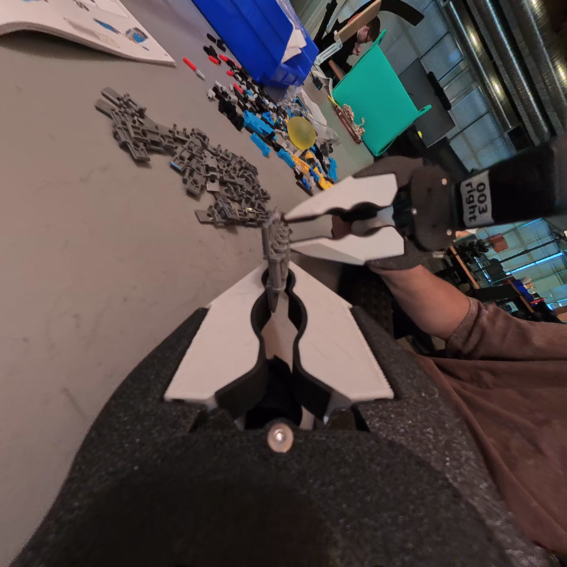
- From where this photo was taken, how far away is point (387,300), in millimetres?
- Its depth is about 347 mm.
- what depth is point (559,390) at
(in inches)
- 13.3 in from the camera.
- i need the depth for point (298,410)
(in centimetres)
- Close to 16.9 cm.
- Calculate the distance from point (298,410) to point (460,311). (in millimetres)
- 369 mm
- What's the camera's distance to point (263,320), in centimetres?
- Estimated at 10.5 cm.
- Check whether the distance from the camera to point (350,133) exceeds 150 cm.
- no
